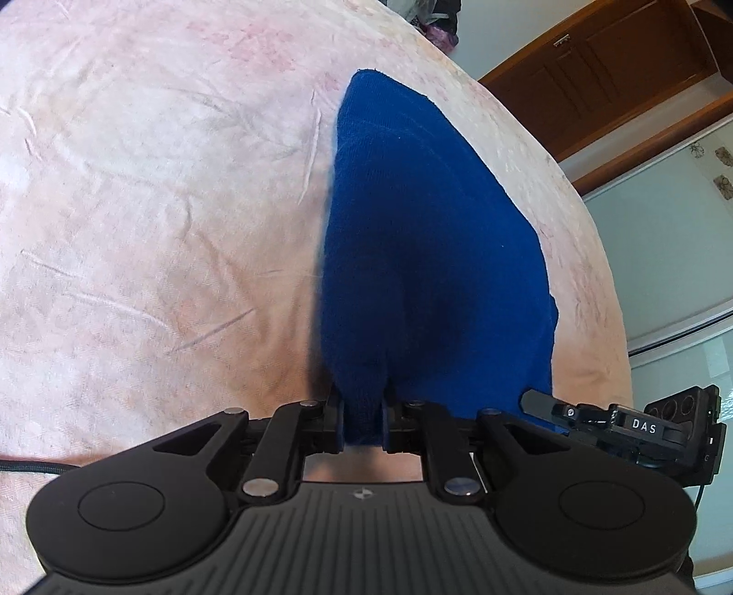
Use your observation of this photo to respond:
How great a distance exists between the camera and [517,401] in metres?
0.213

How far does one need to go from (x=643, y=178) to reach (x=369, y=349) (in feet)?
5.037

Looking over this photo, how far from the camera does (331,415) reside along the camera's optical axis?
0.104 metres

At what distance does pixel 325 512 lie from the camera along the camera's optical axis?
0.172 ft

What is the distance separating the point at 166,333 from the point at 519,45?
246.7 centimetres

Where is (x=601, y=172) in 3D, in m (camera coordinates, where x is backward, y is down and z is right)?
(-1.145, -0.574, 1.035)

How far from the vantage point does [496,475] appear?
0.232 feet

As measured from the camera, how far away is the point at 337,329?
144 mm

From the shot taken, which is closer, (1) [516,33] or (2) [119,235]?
(2) [119,235]

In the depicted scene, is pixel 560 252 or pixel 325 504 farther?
pixel 560 252

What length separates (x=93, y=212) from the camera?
0.107 meters

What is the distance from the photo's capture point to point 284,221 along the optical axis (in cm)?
16.8

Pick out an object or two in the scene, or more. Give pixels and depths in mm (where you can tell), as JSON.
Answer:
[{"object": "pink floral bedsheet", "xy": [138, 206], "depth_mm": 121}, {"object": "black cable", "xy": [28, 467]}, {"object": "pale wardrobe", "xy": [678, 252]}, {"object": "dark blue knitted garment", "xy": [412, 229], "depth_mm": 184}, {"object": "wooden door", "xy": [619, 83], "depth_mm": 1482}]

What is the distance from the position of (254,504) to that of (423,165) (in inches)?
8.20

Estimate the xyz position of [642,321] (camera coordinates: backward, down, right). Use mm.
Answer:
(-871, 57, 941)

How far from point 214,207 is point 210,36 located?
0.158 meters

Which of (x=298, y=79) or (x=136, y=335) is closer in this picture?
(x=136, y=335)

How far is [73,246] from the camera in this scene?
0.324 ft
